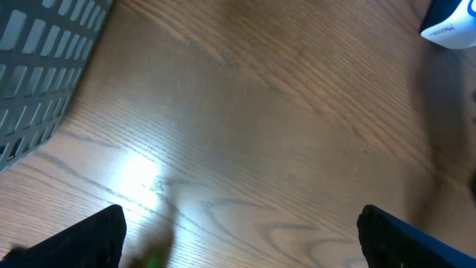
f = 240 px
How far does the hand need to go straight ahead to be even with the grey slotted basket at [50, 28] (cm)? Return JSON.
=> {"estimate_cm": 14}
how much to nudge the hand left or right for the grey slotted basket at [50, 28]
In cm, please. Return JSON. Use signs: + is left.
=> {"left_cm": 15}
